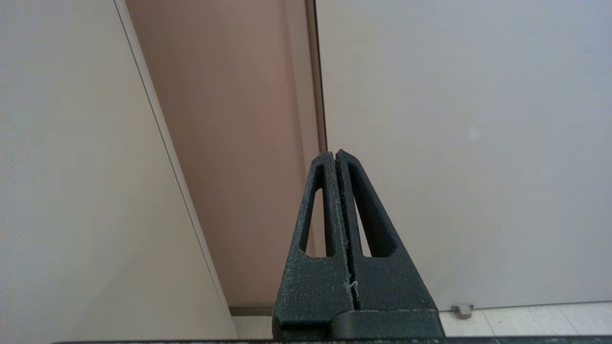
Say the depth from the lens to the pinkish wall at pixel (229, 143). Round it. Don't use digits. Sixty-four centimetres.
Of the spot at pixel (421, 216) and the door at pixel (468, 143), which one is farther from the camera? The spot at pixel (421, 216).
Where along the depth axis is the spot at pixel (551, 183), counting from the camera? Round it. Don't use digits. Sixty-two centimetres.
